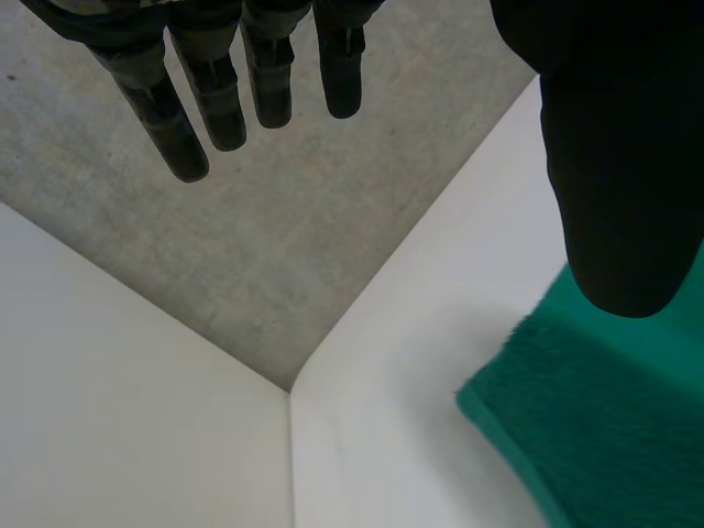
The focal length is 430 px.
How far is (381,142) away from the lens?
551mm

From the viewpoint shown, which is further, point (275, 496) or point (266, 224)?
point (266, 224)

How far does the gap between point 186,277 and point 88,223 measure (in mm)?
129

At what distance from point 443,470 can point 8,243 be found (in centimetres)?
46.5

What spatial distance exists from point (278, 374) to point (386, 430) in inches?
11.63

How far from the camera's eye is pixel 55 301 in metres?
0.403

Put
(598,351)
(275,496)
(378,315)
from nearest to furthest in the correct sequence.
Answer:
(598,351)
(275,496)
(378,315)

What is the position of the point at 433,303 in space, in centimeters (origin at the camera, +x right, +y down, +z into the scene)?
(7.4, 3.2, 39.5)

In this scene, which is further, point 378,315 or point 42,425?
point 378,315

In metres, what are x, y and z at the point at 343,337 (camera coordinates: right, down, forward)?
(-0.012, 0.085, 0.532)

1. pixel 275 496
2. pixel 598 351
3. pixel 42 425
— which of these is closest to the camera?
pixel 598 351

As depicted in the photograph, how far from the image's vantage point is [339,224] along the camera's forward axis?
22.19 inches

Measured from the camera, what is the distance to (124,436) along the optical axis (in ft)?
1.064

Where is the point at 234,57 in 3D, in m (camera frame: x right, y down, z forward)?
(-0.138, -0.246, 0.502)

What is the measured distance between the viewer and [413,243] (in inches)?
21.14

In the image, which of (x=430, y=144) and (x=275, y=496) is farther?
(x=430, y=144)

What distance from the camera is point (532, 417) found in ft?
0.733

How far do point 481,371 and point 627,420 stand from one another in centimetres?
10.5

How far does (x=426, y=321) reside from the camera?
383 millimetres

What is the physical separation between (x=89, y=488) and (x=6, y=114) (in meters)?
0.436

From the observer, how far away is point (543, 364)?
240mm

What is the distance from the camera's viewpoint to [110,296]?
477 mm

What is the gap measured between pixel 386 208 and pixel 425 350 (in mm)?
261
